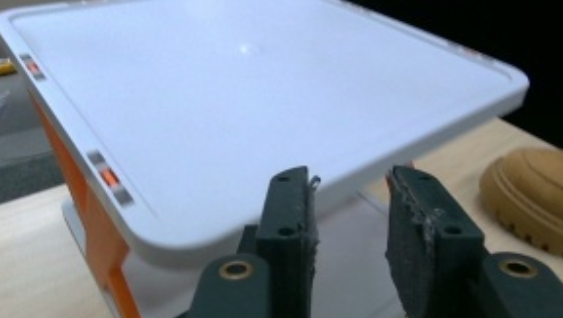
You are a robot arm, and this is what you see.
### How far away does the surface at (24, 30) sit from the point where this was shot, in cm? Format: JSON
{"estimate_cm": 27.2}

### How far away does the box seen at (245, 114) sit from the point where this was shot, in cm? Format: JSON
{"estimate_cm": 20.4}

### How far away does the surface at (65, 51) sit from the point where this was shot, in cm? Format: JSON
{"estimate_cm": 24.7}

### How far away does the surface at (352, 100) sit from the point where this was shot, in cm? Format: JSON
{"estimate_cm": 21.9}

